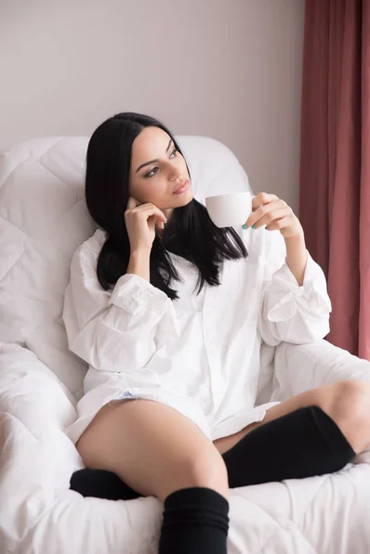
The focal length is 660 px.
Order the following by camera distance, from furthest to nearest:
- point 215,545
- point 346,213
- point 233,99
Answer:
point 233,99
point 346,213
point 215,545

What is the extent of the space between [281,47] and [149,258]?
47.3 inches

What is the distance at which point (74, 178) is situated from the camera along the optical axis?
179 cm

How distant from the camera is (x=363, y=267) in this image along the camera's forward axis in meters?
1.92

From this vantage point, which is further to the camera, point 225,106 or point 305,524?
point 225,106

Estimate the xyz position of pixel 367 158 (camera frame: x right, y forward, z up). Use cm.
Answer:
(52, 187, 34)

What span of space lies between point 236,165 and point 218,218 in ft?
2.11

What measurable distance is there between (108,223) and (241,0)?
3.74 feet

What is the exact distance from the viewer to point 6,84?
2246 millimetres

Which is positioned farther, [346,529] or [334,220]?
[334,220]

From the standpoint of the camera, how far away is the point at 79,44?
2261 millimetres

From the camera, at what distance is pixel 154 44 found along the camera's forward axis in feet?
7.55

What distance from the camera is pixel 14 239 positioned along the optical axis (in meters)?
1.68

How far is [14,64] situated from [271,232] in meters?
1.11

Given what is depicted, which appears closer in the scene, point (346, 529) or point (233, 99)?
point (346, 529)

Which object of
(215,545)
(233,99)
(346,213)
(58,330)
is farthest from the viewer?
(233,99)

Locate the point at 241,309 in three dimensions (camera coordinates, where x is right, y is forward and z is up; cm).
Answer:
(14, 164, -8)

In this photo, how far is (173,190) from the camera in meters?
1.55

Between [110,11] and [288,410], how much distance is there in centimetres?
158

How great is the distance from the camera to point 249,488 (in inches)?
43.6

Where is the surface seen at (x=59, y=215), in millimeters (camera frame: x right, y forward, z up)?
(-328, 1728, 160)

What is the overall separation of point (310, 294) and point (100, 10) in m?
1.31

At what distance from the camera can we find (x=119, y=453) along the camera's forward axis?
1.21 meters
